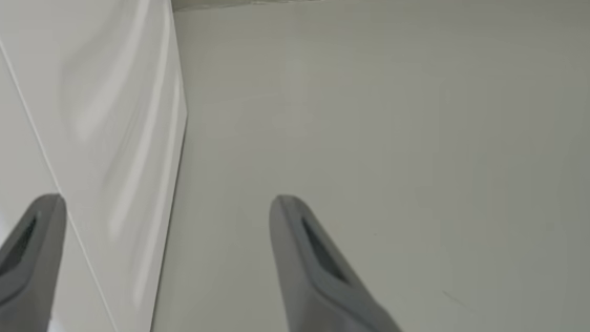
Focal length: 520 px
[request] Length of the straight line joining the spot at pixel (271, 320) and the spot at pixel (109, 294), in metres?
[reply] 0.192
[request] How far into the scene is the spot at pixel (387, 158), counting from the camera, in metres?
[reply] 0.667
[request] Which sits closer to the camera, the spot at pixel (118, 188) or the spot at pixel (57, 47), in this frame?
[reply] spot at pixel (57, 47)
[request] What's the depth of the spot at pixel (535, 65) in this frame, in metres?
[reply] 0.794
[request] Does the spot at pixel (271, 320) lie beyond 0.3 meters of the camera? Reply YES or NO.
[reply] YES.
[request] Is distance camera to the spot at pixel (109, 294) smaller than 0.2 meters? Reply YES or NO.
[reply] NO.
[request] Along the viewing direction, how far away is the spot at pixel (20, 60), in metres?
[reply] 0.215
